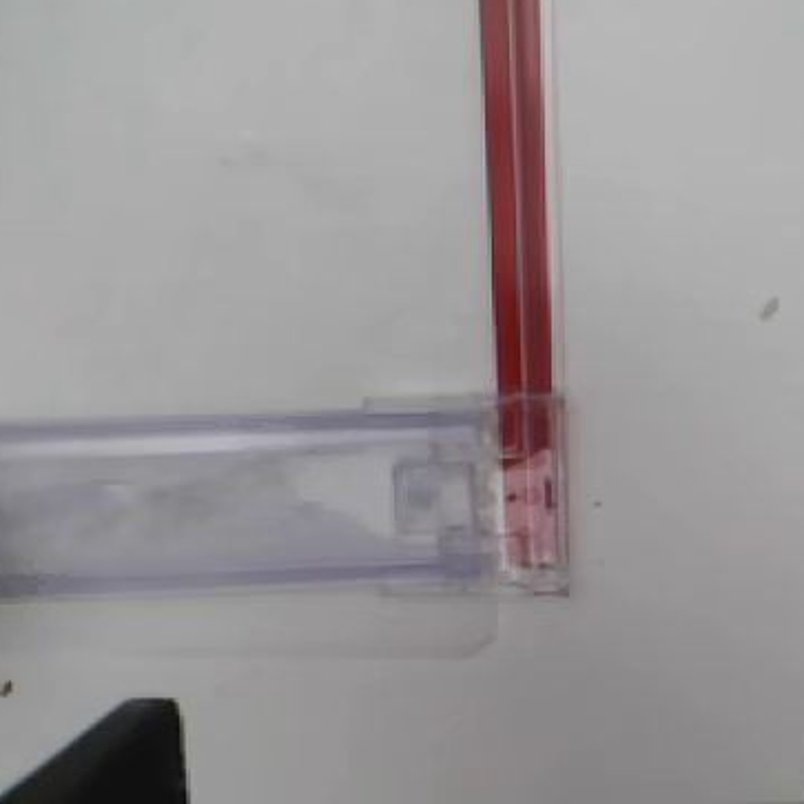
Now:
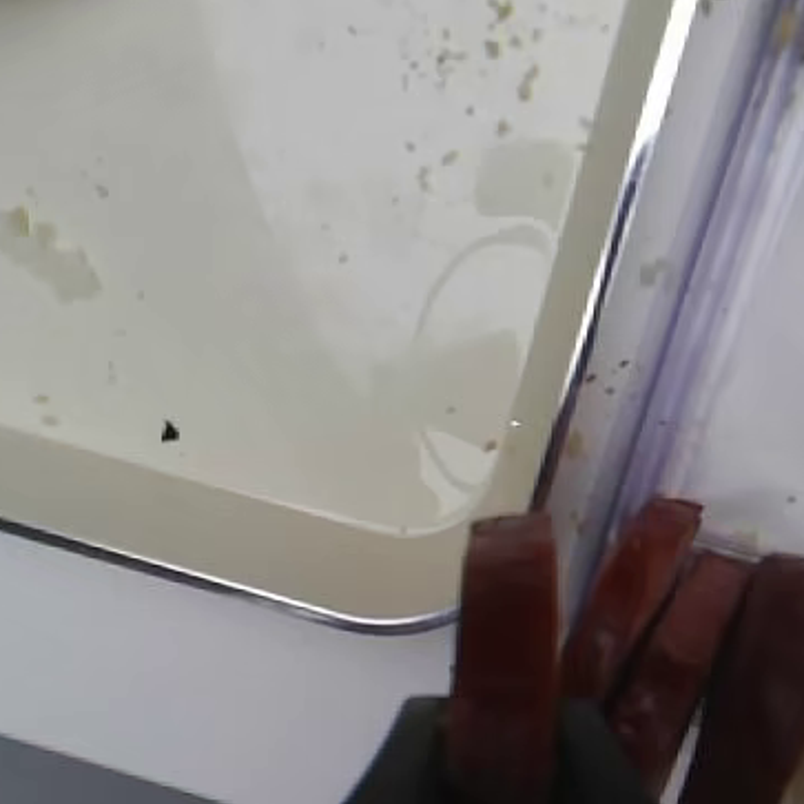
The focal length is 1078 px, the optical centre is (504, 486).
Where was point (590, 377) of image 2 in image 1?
out of view
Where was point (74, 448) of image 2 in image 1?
out of view
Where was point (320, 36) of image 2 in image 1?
out of view
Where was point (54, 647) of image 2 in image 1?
out of view
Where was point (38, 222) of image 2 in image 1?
out of view
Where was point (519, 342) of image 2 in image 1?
out of view
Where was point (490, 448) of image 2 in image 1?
out of view
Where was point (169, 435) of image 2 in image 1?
out of view
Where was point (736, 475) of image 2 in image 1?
out of view
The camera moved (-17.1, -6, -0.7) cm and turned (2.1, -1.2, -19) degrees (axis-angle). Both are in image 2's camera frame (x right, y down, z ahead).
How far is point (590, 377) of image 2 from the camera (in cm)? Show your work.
Match in image 1: out of view, so can't triangulate
Depth ≈ 20.5 cm
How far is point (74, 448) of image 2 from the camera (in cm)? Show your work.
Match in image 1: out of view, so can't triangulate
Depth ≈ 21.7 cm
